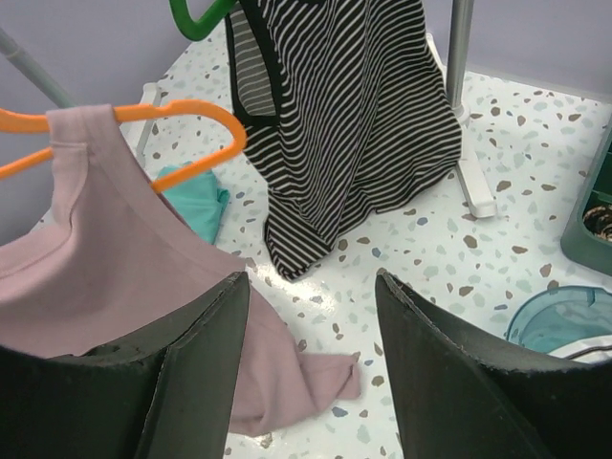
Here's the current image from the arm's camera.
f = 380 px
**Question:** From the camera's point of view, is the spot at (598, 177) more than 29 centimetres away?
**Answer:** yes

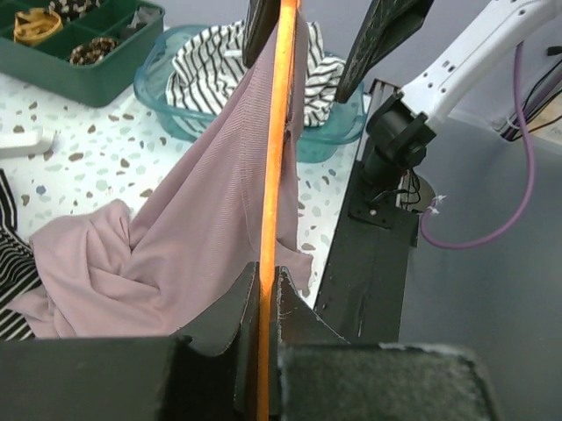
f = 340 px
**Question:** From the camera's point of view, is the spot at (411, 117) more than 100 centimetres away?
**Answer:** no

